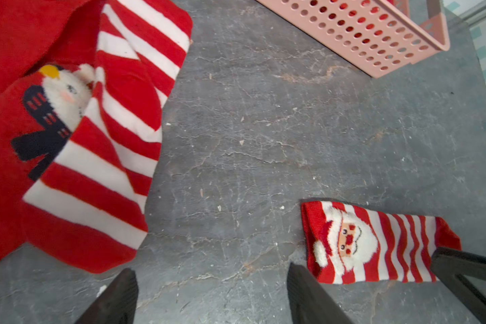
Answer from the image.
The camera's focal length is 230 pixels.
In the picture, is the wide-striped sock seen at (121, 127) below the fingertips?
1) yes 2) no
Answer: 2
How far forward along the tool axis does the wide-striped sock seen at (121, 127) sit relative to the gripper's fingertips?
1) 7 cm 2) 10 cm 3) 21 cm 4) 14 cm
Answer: 2
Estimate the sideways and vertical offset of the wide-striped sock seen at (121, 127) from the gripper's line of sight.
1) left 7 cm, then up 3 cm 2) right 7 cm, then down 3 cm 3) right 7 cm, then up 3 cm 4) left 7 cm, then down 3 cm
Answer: 1
